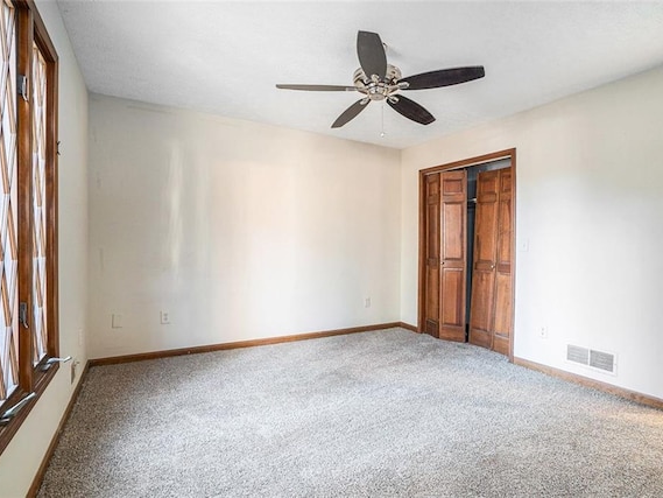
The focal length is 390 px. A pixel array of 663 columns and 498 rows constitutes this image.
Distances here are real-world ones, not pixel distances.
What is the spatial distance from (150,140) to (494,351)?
13.2 feet

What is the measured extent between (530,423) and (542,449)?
12.6 inches

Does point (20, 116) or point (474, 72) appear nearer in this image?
point (20, 116)

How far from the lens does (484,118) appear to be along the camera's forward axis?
3805mm

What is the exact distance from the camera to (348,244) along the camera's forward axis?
190 inches

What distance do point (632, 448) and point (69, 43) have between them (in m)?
4.14

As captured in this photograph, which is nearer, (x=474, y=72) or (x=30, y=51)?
(x=30, y=51)

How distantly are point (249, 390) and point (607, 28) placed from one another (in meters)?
3.31

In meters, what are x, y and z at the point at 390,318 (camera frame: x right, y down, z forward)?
(0.80, 0.93, 5.16)

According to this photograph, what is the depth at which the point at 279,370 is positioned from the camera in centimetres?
344

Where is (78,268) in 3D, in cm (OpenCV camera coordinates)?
(-187, 15, 295)

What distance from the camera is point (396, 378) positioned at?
3.21 metres

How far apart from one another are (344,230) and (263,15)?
2.86 m

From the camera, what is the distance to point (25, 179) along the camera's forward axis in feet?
5.62

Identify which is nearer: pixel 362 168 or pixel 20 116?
pixel 20 116

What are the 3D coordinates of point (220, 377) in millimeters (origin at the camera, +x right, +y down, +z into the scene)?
(-912, 1062, 3259)

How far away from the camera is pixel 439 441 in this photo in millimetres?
2152

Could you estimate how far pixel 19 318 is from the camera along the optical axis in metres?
1.68

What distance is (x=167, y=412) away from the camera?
2.59 m

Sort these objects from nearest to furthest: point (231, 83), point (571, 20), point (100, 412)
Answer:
point (571, 20) < point (100, 412) < point (231, 83)

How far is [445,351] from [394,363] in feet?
2.39

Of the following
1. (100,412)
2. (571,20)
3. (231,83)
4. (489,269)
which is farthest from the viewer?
(489,269)

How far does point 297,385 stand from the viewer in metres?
3.07
